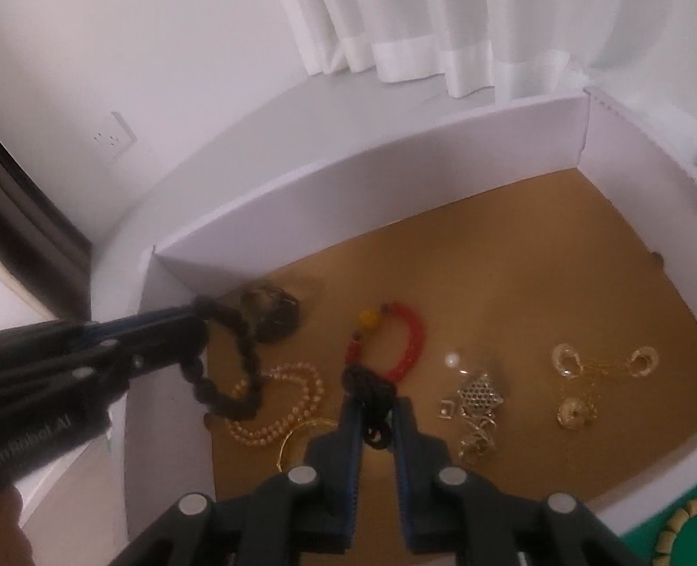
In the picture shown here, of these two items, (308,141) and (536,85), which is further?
(308,141)

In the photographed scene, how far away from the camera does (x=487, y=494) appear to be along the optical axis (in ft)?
0.207

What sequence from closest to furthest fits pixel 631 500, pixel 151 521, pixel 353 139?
pixel 631 500 < pixel 151 521 < pixel 353 139

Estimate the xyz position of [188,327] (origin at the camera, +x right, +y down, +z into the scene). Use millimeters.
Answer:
(-69, 18, 142)

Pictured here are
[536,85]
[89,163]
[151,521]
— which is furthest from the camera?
[89,163]

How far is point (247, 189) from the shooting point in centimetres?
51.8

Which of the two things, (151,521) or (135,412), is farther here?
(135,412)

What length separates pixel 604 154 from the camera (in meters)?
0.268

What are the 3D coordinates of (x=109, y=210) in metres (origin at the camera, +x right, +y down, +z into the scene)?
(-0.544, -0.173, 0.662)

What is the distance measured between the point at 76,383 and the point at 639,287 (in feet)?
1.185

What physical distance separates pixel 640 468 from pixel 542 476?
0.078m

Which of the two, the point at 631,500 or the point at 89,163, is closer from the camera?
the point at 631,500

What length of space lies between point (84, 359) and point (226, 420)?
0.223m

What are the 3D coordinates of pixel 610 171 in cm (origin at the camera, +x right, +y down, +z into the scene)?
(25.4, -11.7, 26.8)

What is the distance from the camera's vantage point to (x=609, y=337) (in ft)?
0.717

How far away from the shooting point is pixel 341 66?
691 millimetres

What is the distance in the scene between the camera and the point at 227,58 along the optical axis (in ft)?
2.061

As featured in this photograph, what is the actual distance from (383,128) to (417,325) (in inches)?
13.95

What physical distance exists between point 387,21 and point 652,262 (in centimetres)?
54.7

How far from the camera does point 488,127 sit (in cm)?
27.8

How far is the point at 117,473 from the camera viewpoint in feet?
0.582

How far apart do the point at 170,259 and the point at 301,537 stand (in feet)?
1.046

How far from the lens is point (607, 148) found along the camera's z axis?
0.258 meters
